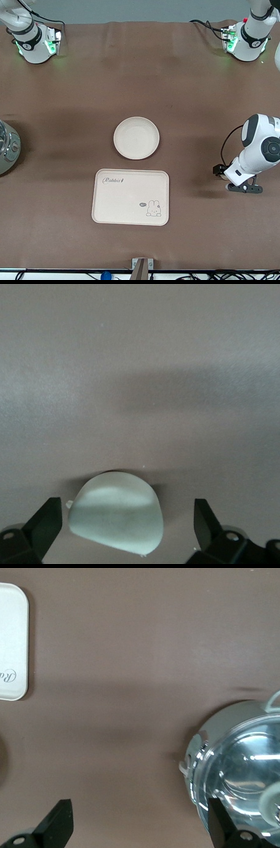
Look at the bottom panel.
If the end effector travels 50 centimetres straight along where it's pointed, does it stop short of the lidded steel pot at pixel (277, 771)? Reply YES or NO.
NO
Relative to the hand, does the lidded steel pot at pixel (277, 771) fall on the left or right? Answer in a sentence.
To bring the tool in line with the lidded steel pot at pixel (277, 771), nudge it right.
